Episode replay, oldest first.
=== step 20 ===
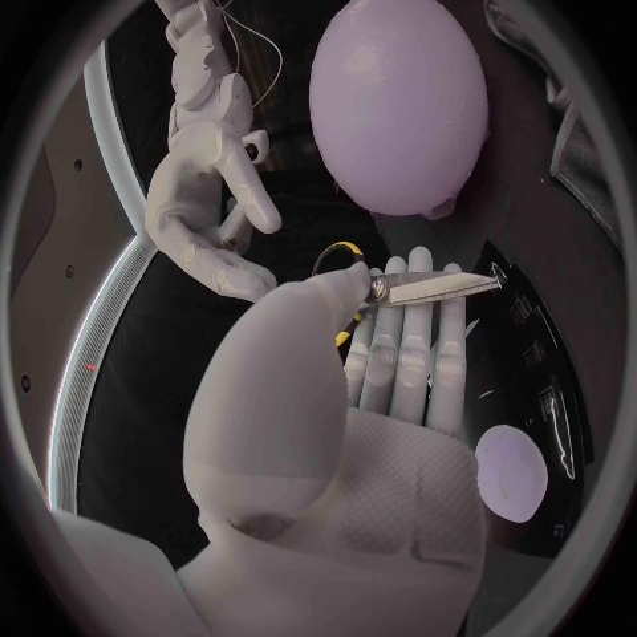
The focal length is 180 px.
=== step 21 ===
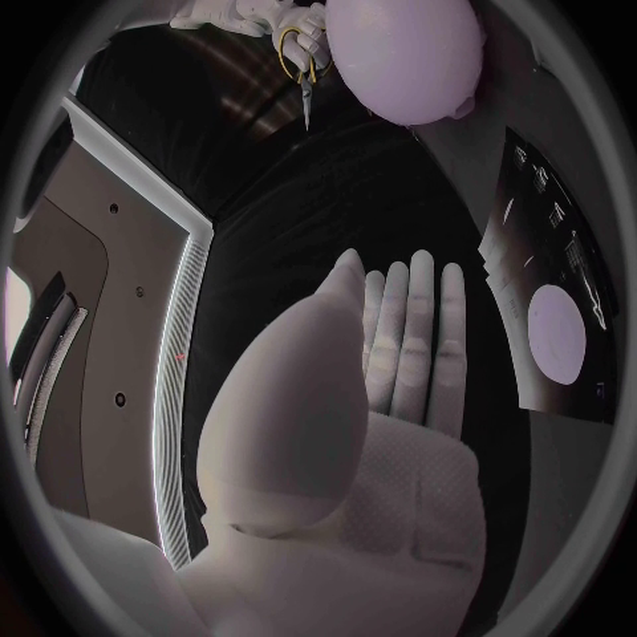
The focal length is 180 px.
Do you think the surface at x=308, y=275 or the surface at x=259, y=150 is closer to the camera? the surface at x=308, y=275
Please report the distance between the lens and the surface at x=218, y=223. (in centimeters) Its depth is about 155.2 cm.
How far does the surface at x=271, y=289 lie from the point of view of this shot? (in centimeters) 88.2 cm, roughly.
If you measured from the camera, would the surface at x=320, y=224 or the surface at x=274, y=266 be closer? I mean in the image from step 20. The surface at x=274, y=266 is the nearer one.
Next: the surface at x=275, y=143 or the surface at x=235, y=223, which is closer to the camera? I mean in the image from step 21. That's the surface at x=275, y=143.
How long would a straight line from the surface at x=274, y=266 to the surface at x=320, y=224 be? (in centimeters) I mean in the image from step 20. Best guess: 35.8 cm.
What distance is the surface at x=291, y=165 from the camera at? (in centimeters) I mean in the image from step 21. 115.8 cm, roughly.
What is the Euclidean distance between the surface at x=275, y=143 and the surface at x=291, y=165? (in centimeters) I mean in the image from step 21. Close to 19.2 cm.
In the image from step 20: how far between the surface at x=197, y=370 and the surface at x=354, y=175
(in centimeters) ~75.4 cm
